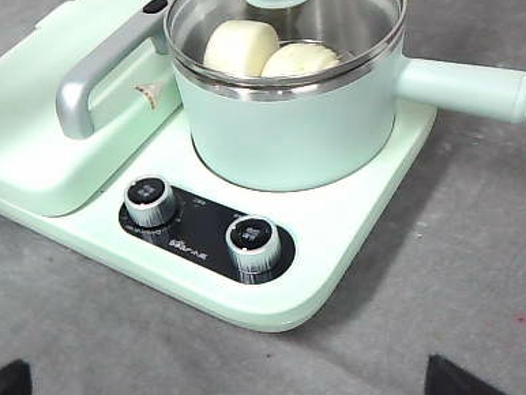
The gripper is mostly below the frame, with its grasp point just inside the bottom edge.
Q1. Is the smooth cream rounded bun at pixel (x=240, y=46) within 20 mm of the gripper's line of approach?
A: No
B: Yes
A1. A

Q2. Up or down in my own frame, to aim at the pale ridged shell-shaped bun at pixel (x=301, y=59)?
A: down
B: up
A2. B

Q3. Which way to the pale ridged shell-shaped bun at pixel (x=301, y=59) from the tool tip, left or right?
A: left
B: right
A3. B

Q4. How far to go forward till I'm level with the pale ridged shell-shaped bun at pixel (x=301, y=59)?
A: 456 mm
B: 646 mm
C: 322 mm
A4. C

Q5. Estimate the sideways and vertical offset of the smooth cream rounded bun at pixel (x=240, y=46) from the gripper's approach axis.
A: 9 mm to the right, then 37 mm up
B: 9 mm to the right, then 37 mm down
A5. A

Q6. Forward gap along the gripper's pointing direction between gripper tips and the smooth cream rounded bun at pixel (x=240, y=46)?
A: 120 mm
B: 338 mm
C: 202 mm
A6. B

